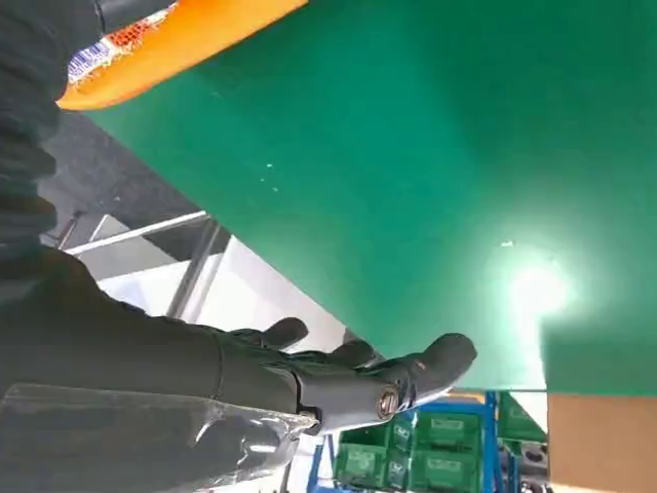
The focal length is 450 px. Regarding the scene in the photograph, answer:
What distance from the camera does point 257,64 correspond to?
9.17 inches

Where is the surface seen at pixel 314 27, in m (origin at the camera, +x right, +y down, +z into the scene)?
(-0.006, -0.102, 0.207)

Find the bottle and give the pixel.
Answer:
(168, 42)

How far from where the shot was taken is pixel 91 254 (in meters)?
1.627

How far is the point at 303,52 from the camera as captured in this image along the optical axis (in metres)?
0.220

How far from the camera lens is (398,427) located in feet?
6.798

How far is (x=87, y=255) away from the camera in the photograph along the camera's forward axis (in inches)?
63.96

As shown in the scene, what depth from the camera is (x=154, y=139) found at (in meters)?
0.304

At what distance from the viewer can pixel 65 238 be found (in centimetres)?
175.6

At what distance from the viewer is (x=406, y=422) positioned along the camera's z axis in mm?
2077
